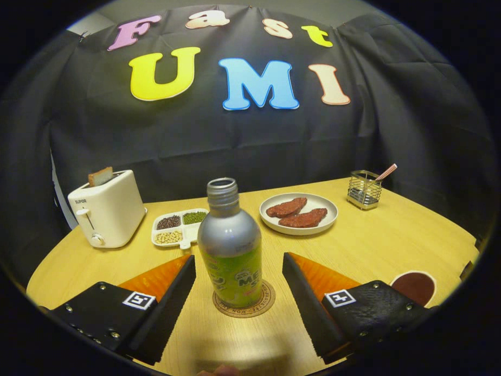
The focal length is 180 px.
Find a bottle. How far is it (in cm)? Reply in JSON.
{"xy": [227, 231], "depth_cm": 12.7}
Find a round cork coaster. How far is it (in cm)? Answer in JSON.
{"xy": [252, 311], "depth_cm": 17.4}
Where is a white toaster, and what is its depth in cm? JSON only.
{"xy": [107, 206], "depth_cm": 27.4}
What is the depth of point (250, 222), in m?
0.138
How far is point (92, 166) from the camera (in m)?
0.534
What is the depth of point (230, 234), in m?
0.126
